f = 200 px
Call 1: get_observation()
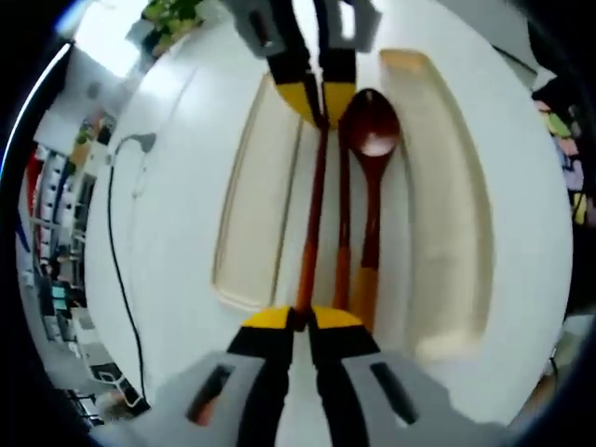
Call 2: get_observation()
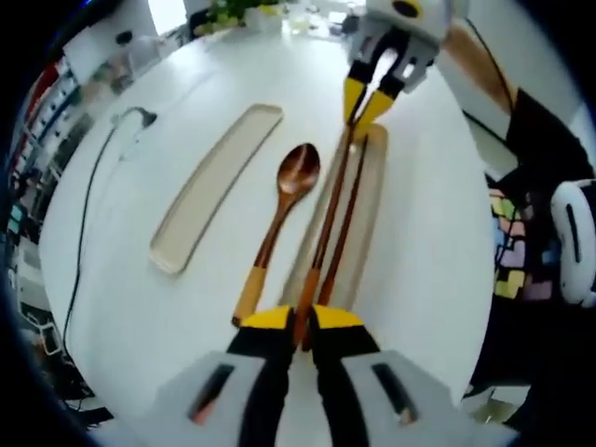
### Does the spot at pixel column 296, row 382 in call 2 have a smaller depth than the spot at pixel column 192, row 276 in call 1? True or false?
True.

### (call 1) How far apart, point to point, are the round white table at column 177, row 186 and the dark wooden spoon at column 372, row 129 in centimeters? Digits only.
20.2

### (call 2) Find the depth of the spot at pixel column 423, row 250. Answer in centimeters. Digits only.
16.2

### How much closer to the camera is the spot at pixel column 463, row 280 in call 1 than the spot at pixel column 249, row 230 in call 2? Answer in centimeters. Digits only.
8.0

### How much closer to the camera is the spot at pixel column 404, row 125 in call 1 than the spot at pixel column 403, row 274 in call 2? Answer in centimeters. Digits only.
3.1

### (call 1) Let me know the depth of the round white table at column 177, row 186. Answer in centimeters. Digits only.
18.4

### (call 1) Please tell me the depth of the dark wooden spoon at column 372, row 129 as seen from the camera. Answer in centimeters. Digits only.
11.7

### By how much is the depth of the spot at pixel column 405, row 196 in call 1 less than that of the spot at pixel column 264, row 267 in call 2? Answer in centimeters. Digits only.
4.1

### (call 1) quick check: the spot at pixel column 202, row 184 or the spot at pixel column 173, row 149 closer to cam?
spot at pixel column 202, row 184

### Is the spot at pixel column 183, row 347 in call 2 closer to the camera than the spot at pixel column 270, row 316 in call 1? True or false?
False.

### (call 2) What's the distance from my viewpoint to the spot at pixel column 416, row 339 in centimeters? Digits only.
12.9

